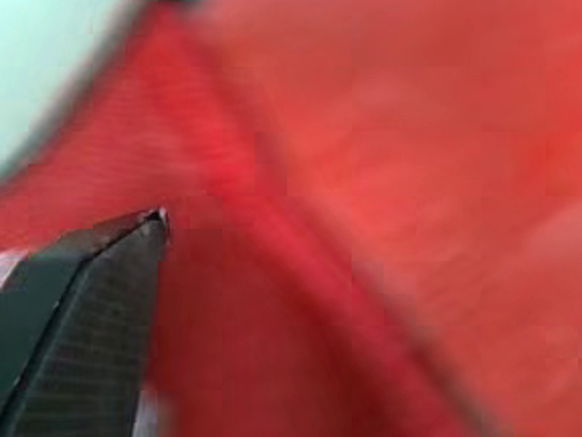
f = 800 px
real distance the point at (421,367) to the point at (192,203) - 40 mm
3D distance between the point at (269,346) and the point at (277,136) - 31 mm
the point at (57,290) camera distance - 77 mm
